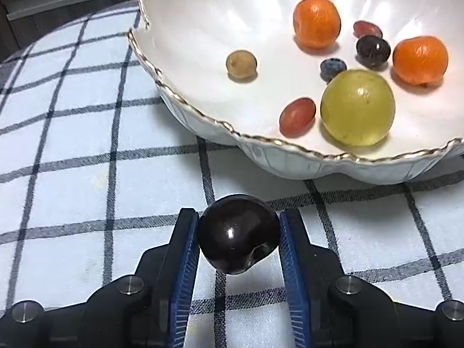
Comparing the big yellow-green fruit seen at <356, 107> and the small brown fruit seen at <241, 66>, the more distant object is the small brown fruit.
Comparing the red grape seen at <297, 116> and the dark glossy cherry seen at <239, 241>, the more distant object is the red grape.
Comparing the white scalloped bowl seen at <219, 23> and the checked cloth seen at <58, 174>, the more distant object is the white scalloped bowl.
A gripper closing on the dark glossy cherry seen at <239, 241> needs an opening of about 2.8 cm.
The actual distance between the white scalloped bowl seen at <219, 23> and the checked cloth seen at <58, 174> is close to 18.7 cm.
